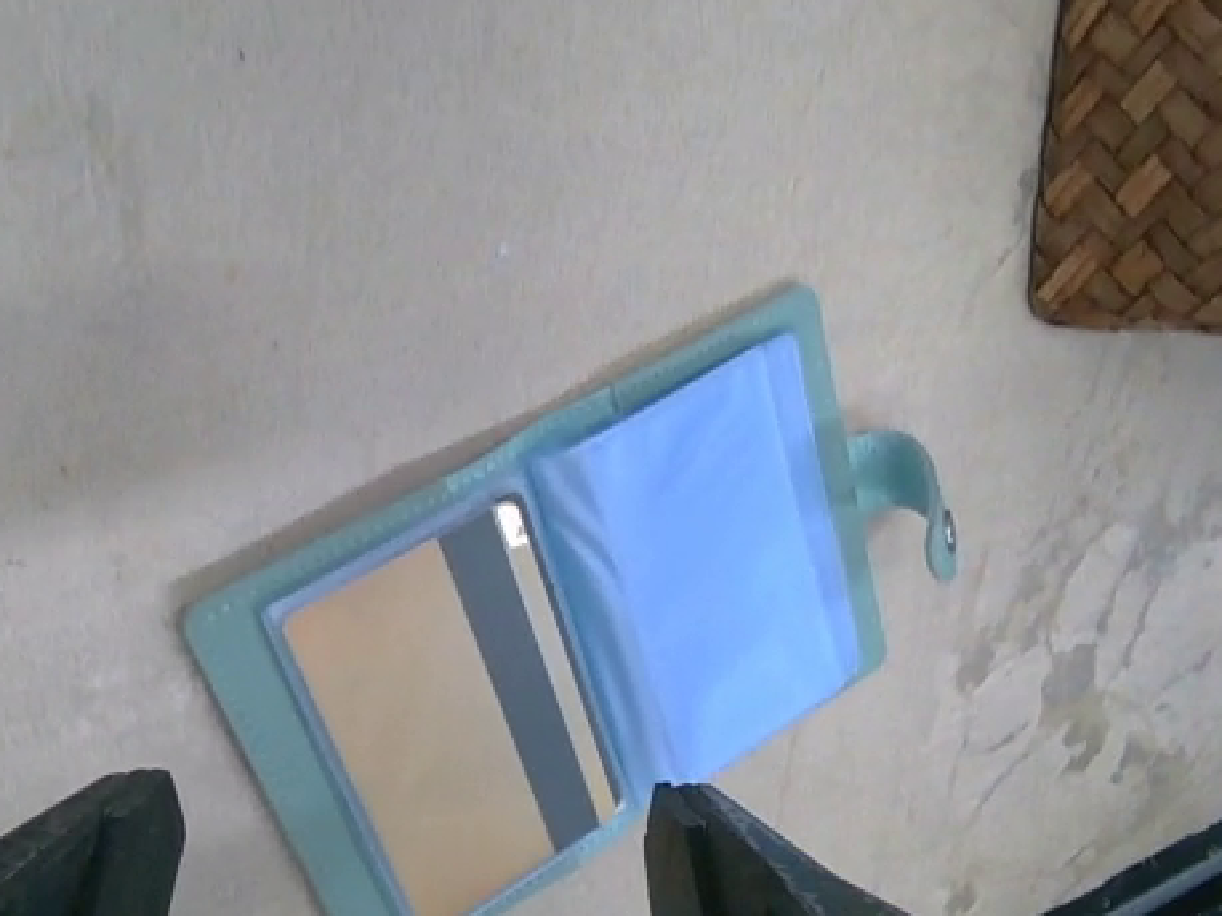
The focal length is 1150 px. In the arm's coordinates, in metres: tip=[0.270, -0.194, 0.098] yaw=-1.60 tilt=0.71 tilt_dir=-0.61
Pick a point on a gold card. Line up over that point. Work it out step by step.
Gold card: pixel (424, 648)
Going straight down, the gripper lands at: (244, 634)
Offset right in the image ~ 0.037 m
Offset up in the image ~ -0.007 m
Image right, in the arm's axes = (cos(yaw), sin(yaw)) = (cos(-1.60), sin(-1.60)) = (-0.029, -1.000)
Image up, in the arm's axes = (-sin(yaw), cos(yaw)) = (1.000, -0.029)
Move = offset right * image right + offset up * image up = 0.037 * (-0.029, -1.000) + (-0.007) * (1.000, -0.029) = (-0.008, -0.037) m
Goal = tip + move = (0.270, -0.194) + (-0.008, -0.037) = (0.262, -0.231) m
Distance to move = sqrt((-0.008)**2 + (-0.037)**2) = 0.038 m
Lined up before moving (within 0.02 m)? 0.038 >= 0.02, so no
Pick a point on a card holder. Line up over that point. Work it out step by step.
Card holder: pixel (520, 653)
Going straight down, the gripper lands at: (244, 634)
Offset right in the image ~ 0.060 m
Offset up in the image ~ -0.011 m
Image right, in the arm's axes = (cos(yaw), sin(yaw)) = (cos(-1.60), sin(-1.60)) = (-0.029, -1.000)
Image up, in the arm's axes = (-sin(yaw), cos(yaw)) = (1.000, -0.029)
Move = offset right * image right + offset up * image up = 0.060 * (-0.029, -1.000) + (-0.011) * (1.000, -0.029) = (-0.013, -0.060) m
Goal = tip + move = (0.270, -0.194) + (-0.013, -0.060) = (0.257, -0.254) m
Distance to move = sqrt((-0.013)**2 + (-0.060)**2) = 0.061 m
Lined up before moving (within 0.02 m)? 0.061 >= 0.02, so no
